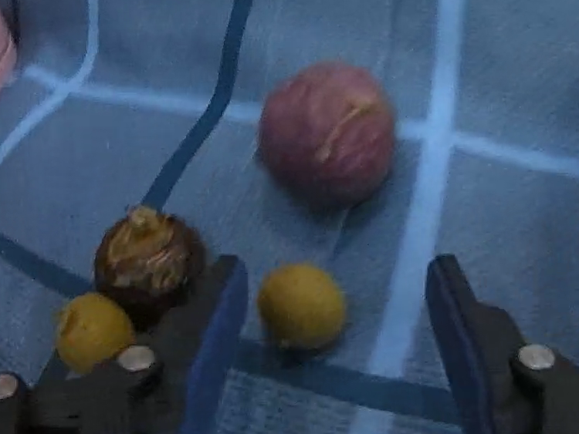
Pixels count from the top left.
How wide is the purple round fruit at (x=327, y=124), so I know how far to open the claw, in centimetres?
4.5 cm
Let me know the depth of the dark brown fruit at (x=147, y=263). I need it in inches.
5.4 in
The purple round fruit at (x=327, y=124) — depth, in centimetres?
14.4 cm
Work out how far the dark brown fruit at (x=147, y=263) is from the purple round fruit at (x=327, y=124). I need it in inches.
2.8 in
